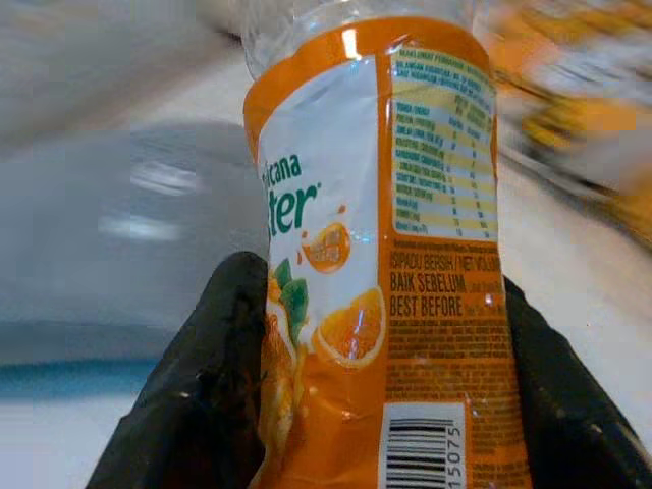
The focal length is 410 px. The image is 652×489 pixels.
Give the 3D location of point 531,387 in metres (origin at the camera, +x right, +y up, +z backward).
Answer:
(0.031, -0.022, -0.062)

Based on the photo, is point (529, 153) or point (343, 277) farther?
point (529, 153)

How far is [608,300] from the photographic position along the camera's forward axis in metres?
0.27

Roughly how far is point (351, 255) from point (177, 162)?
0.790ft

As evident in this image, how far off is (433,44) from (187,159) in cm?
23.9

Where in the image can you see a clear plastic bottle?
[376,255]

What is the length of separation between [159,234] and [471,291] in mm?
201

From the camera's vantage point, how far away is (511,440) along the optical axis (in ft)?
0.20

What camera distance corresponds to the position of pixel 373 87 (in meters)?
0.07

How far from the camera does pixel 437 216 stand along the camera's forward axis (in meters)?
0.07

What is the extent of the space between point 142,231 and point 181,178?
1.86 inches

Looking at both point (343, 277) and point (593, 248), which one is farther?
point (593, 248)

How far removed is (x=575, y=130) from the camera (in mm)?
314

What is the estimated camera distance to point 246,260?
8.2cm

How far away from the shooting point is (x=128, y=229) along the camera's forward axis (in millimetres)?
234

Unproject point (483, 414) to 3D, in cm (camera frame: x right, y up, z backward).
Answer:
(2.4, -2.5, -6.1)

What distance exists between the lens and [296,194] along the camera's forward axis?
7.1cm
